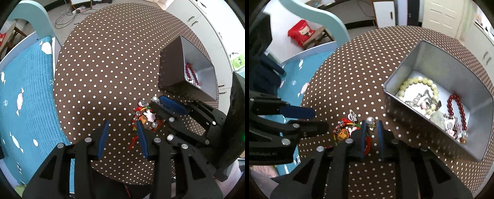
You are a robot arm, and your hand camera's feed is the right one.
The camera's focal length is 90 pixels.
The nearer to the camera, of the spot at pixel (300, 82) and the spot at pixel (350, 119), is the spot at pixel (350, 119).
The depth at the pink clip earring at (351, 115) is 13.5 cm.
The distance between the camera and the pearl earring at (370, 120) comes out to 12.8 cm.
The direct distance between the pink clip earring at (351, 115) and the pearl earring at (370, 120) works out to 2.9 cm.
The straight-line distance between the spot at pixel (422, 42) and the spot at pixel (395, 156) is 12.8 cm.
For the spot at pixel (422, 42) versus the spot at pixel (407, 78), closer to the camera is the spot at pixel (422, 42).
